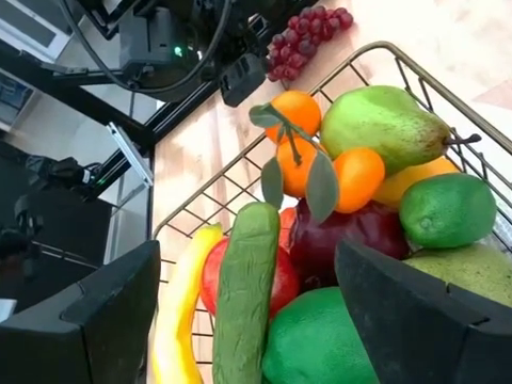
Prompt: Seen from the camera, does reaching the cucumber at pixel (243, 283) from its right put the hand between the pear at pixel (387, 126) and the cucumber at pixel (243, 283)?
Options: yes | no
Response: yes

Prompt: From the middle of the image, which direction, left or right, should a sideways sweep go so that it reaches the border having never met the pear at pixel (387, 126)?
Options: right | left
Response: left

